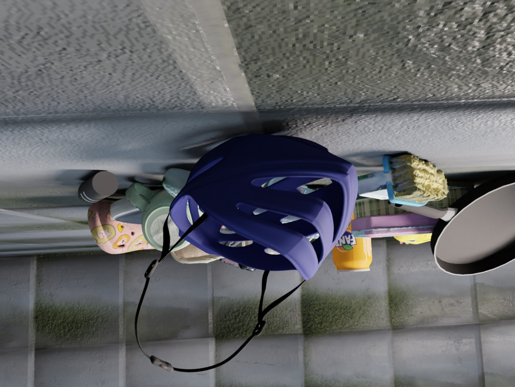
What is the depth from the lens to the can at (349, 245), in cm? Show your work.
Edges: (350, 222), (350, 271)
Physical span across the line of sight ≈ 9.8 cm
Span in pixels = 271 - 222 = 49 px
Focal length ≈ 490 px
Depth = focal length · physical span / span in pixels = 490 · 9.8 / 49 = 98.0 cm
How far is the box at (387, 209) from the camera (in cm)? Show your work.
Edges: (354, 210), (471, 189)
Physical span across the line of sight ≈ 21.2 cm
Span in pixels = √((471 - 354)² + (210 - 189)²) = 119 px
Depth = focal length · physical span / span in pixels = 490 · 21.2 / 119 = 87.3 cm
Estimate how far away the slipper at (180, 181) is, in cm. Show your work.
Edges: (164, 189), (299, 218)
Physical span across the line of sight ≈ 17.6 cm
Span in pixels = √((299 - 164)² + (218 - 189)²) = 138 px
Depth = focal length · physical span / span in pixels = 490 · 17.6 / 138 = 62.5 cm
